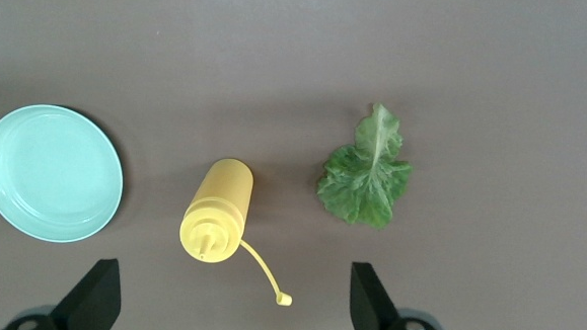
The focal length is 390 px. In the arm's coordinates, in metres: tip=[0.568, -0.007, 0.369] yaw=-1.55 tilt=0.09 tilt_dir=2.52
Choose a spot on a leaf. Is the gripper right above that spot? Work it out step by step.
Leaf: pixel (360, 186)
Where the gripper would land: (269, 120)
Offset right in the image ≈ 0.122 m
Offset up in the image ≈ -0.088 m
Image right, in the arm's axes = (cos(yaw), sin(yaw)) = (cos(-1.55), sin(-1.55)) = (0.021, -1.000)
Image up, in the arm's axes = (-sin(yaw), cos(yaw)) = (1.000, 0.021)
Move = offset right * image right + offset up * image up = 0.122 * (0.021, -1.000) + (-0.088) * (1.000, 0.021) = (-0.085, -0.124) m
Target = tip + move = (0.568, -0.007) + (-0.085, -0.124) = (0.483, -0.131) m
Length of the move = sqrt((-0.085)^2 + (-0.124)^2) = 0.150 m
Lined up (within 0.02 m)? 0.150 >= 0.02, so no
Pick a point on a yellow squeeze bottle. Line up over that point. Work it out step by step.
Yellow squeeze bottle: pixel (212, 230)
Where the gripper would land: (269, 120)
Offset right in the image ≈ -0.050 m
Offset up in the image ≈ -0.078 m
Image right, in the arm's axes = (cos(yaw), sin(yaw)) = (cos(-1.55), sin(-1.55)) = (0.021, -1.000)
Image up, in the arm's axes = (-sin(yaw), cos(yaw)) = (1.000, 0.021)
Move = offset right * image right + offset up * image up = -0.050 * (0.021, -1.000) + (-0.078) * (1.000, 0.021) = (-0.079, 0.048) m
Target = tip + move = (0.568, -0.007) + (-0.079, 0.048) = (0.489, 0.041) m
Length of the move = sqrt((-0.079)^2 + 0.048^2) = 0.092 m
Lined up before the move (within 0.02 m)? 0.092 >= 0.02, so no
